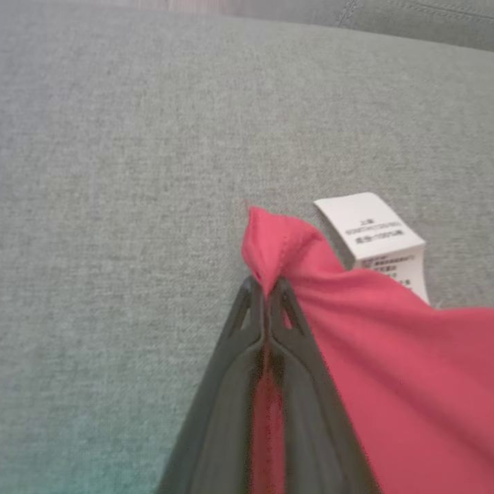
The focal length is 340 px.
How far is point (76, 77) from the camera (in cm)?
14.8
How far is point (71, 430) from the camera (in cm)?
8.7
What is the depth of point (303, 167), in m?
0.138
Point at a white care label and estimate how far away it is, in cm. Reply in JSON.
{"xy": [377, 234], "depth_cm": 12.1}
